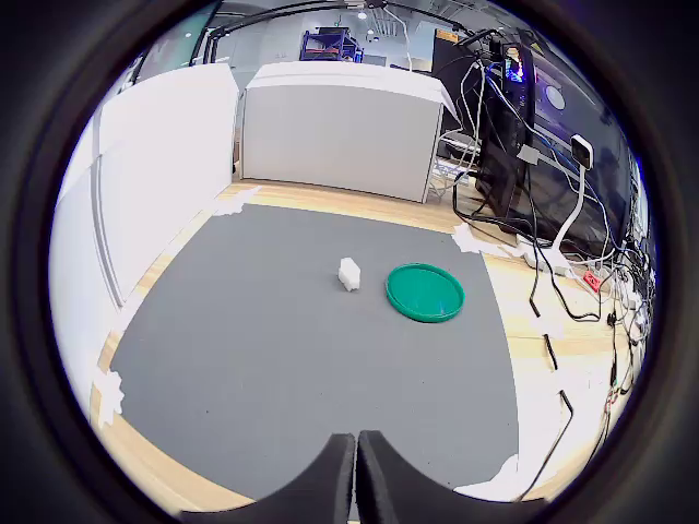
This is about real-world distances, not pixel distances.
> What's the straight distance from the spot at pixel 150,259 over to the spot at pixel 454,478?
I'd say 15.9in.
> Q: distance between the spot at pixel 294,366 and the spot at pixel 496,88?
roughly 19.5in
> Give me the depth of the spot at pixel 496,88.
Roughly 13.8in from the viewpoint.
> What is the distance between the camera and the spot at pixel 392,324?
It's 11.1in away.
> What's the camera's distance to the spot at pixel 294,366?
9.2in.
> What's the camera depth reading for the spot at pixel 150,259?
Looks like 12.0in.
